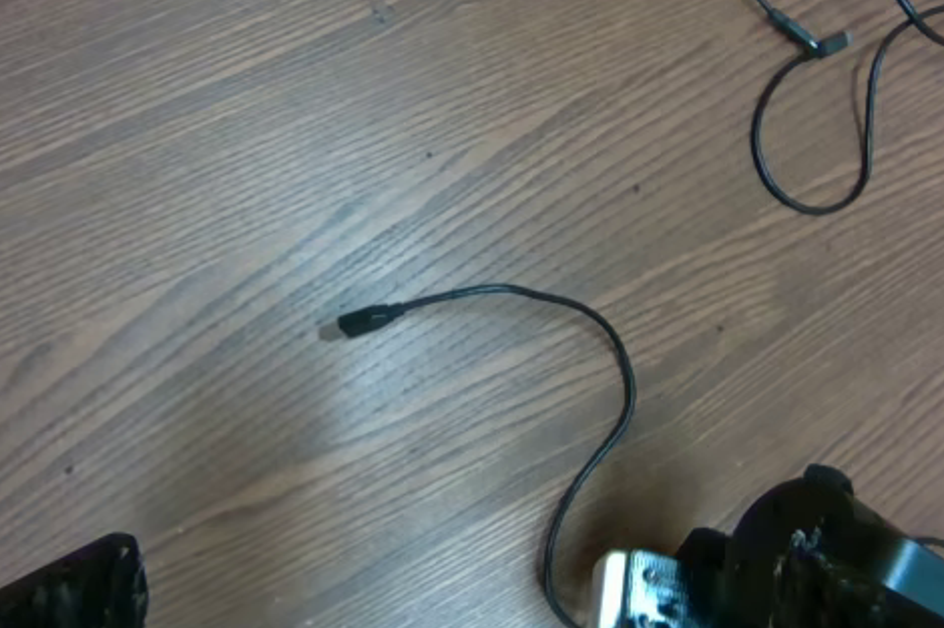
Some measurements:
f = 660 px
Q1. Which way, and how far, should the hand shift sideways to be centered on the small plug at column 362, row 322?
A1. Left 2.5 inches

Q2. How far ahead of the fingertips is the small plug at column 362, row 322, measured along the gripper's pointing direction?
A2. 11.0 inches

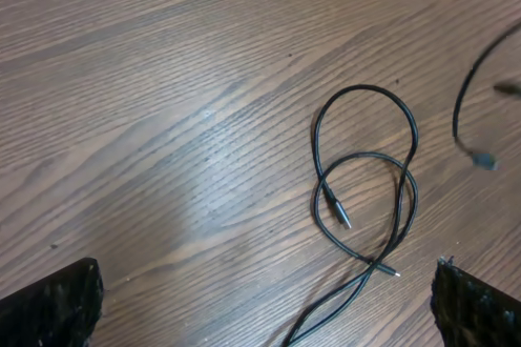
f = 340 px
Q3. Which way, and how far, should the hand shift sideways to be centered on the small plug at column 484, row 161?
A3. Right 10.0 inches

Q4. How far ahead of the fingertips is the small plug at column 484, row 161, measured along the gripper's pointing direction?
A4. 11.6 inches

